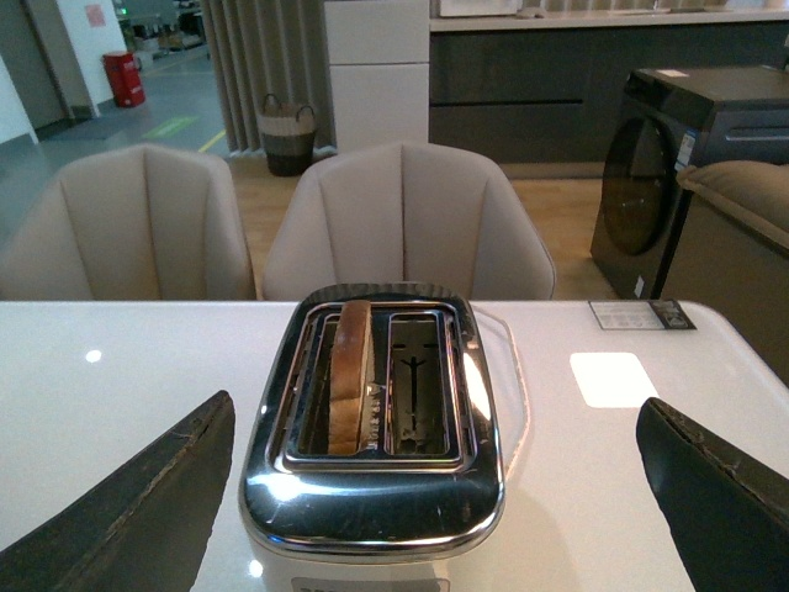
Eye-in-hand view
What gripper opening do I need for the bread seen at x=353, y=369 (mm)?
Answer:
22 mm.
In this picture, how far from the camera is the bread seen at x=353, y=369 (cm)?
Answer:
30.2 cm.
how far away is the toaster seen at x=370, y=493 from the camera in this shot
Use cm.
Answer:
26.5 cm.
